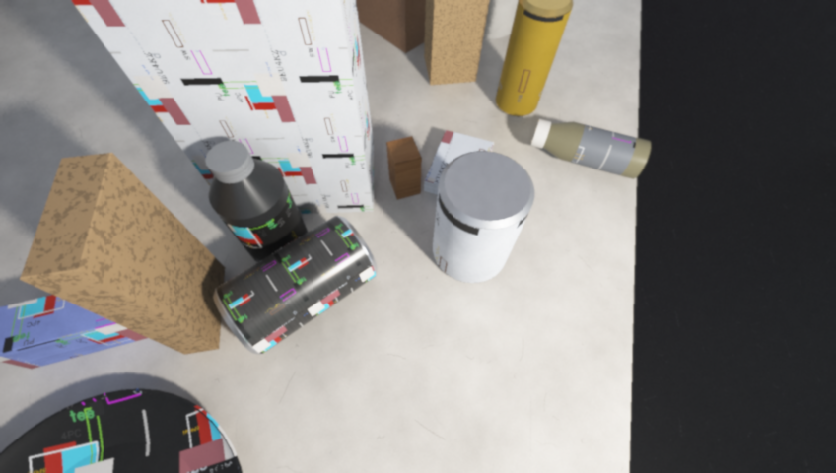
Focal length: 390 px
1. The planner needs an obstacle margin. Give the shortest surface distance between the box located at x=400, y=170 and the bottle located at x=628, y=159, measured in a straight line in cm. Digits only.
14
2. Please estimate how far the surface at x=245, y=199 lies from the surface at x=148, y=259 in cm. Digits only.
8
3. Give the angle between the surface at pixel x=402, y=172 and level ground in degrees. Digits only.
90
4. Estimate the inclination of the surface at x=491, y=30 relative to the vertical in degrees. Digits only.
4
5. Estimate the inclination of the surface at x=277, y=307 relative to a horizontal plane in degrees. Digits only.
40
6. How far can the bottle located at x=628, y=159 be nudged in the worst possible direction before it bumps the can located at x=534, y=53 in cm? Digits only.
3
